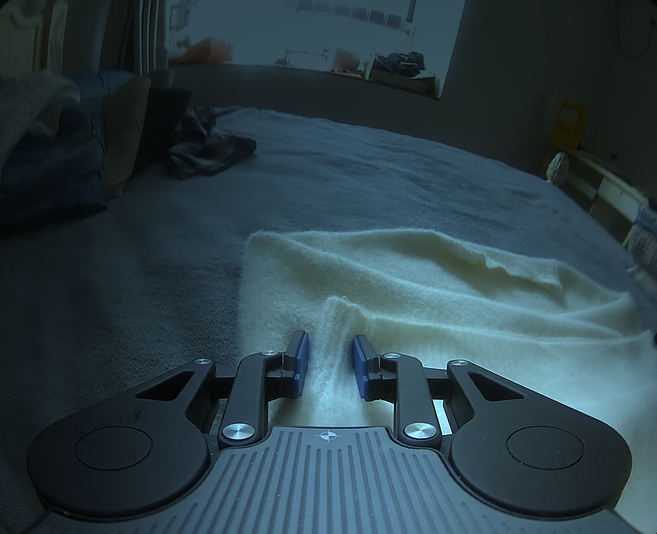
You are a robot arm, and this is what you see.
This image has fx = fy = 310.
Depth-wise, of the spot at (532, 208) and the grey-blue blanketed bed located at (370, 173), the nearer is the grey-blue blanketed bed located at (370, 173).
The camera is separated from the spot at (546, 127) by 137 centimeters.
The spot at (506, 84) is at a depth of 127 centimeters.
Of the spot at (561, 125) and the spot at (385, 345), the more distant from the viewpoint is the spot at (561, 125).
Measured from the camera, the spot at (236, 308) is 20 centimeters away.
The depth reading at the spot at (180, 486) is 4 centimeters.
